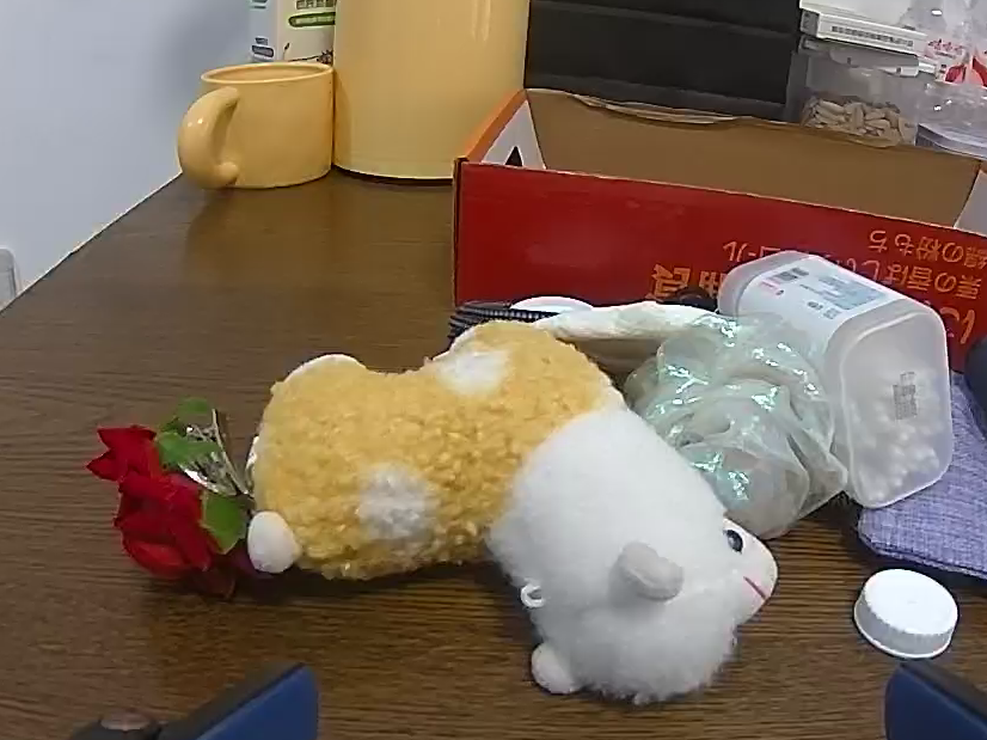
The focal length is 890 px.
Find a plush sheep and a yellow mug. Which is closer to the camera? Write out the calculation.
Plush sheep: at (504, 450), depth ≈ 22.1 cm
Yellow mug: at (259, 126), depth ≈ 53.7 cm
Compare the depths: 22.1 < 53.7
Closer: plush sheep
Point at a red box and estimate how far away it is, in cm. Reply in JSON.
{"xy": [578, 196], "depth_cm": 36.9}
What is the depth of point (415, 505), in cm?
21.5
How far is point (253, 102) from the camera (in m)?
0.53
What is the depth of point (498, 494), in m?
0.22
